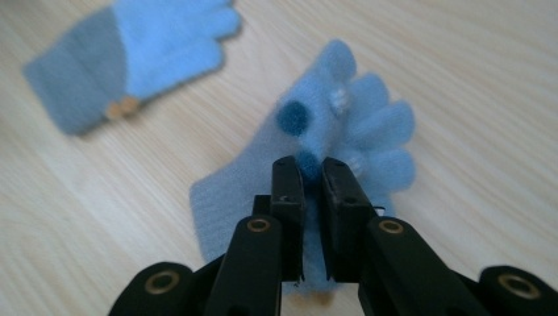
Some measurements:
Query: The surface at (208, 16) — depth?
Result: Close to 186 millimetres.
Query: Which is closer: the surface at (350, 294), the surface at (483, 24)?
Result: The surface at (350, 294) is closer.
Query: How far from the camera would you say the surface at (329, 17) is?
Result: 192 millimetres.
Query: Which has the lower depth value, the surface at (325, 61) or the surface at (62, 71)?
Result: The surface at (325, 61) sits closer.
